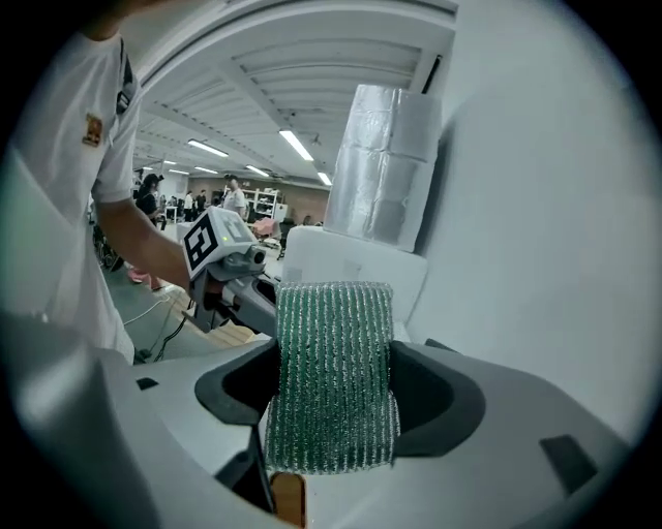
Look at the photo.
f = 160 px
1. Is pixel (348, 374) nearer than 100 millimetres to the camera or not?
yes
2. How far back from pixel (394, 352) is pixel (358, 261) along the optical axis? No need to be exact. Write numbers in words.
four hundred forty-eight millimetres
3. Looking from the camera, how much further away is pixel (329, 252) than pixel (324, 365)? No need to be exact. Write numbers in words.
four hundred fifty-six millimetres
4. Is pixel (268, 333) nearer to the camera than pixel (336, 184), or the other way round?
pixel (268, 333)
